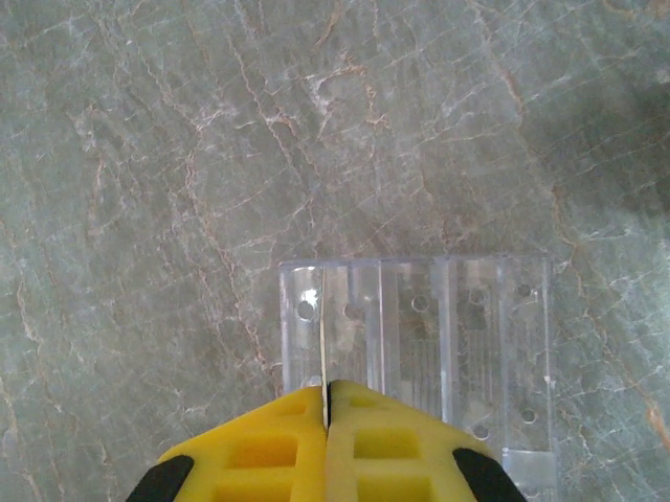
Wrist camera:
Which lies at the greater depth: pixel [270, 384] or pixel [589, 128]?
Pixel [270, 384]

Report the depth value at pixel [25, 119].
27.4 cm

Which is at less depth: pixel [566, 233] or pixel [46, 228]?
Pixel [566, 233]

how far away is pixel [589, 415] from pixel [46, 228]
33.5 cm

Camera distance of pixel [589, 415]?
19.6 cm

